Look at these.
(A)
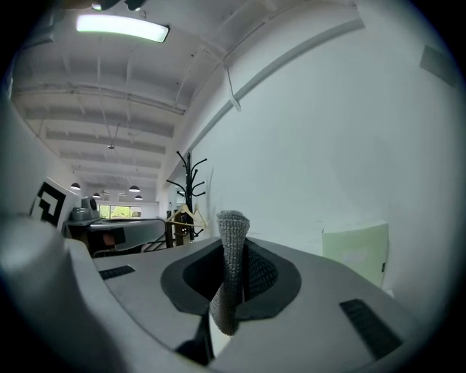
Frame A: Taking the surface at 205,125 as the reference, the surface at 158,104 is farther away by 0.529 metres.
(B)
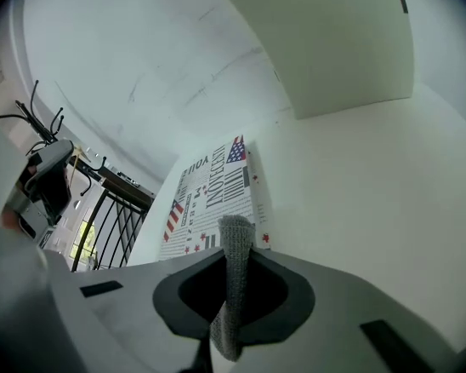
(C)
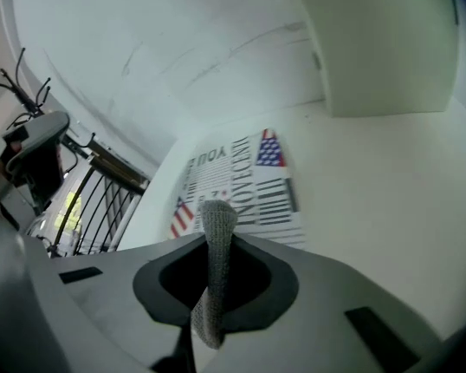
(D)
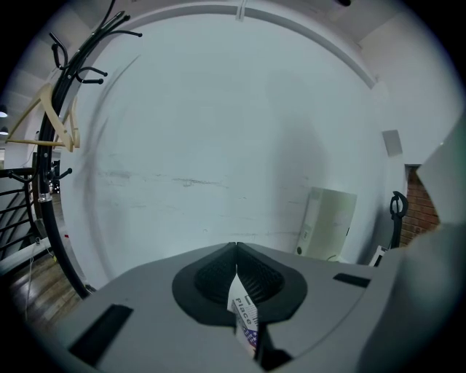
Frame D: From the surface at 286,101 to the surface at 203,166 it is 0.365 metres.
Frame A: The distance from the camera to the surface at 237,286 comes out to 0.079 metres.
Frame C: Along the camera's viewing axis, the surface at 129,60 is 0.175 metres out.
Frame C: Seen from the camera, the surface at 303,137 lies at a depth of 0.187 metres.
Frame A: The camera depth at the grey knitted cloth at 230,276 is 0.081 metres.
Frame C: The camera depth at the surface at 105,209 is 2.268 metres.
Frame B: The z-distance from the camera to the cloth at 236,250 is 0.089 metres.
